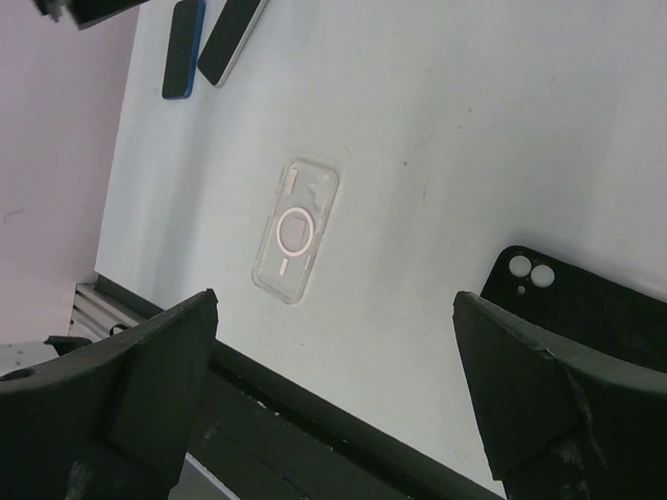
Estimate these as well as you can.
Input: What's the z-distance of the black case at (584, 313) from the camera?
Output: about 28.5cm
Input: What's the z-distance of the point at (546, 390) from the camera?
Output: about 8.3cm
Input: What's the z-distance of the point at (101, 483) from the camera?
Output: about 7.9cm
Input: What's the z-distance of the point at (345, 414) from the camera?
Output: about 40.5cm
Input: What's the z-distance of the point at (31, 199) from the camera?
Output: about 67.8cm
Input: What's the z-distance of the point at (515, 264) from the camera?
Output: about 31.5cm
